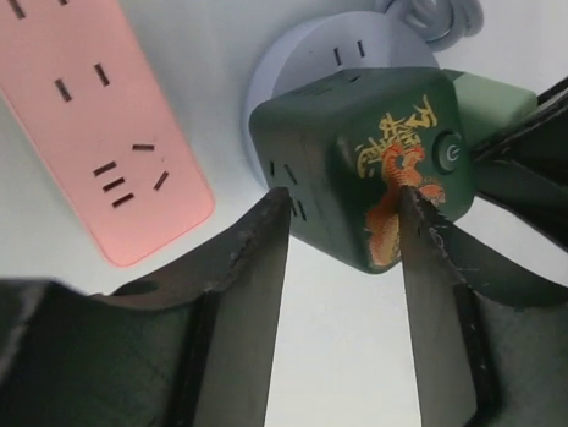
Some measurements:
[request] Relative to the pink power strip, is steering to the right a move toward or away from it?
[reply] away from
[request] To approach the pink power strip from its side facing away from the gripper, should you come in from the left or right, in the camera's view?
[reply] left
